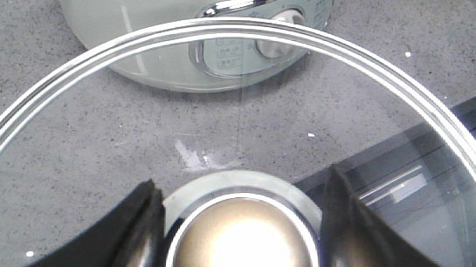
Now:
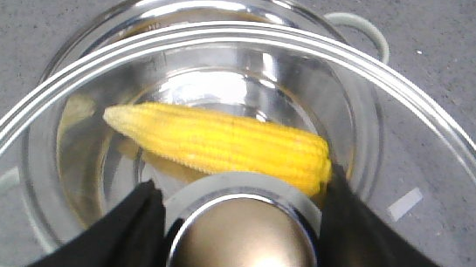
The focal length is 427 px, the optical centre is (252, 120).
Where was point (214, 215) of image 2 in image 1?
moved
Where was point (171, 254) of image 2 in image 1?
moved
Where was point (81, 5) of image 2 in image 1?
out of view
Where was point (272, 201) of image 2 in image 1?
moved
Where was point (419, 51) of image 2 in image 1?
out of view
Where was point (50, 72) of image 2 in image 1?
out of view
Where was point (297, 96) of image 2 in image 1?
out of view
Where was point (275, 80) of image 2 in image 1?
out of view
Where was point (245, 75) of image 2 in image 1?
out of view
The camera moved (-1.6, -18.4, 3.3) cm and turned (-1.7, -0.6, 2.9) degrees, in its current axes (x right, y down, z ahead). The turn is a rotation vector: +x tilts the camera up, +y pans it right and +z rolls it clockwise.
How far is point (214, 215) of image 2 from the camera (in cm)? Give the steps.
Same point in image 1: it moved, so can't triangulate
Depth by eye ≈ 11.0 cm
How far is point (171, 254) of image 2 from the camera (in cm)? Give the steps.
Same point in image 1: it moved, so can't triangulate
Depth by eye ≈ 10.7 cm
